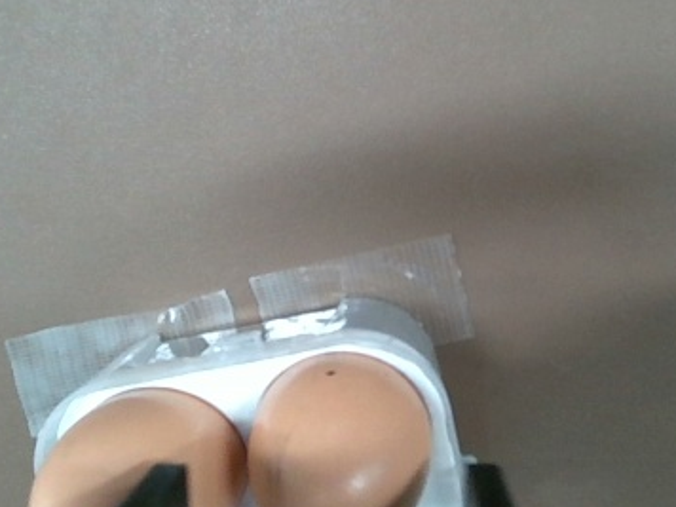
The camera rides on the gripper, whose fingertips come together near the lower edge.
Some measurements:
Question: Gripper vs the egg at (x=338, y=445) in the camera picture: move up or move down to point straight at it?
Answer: Up.

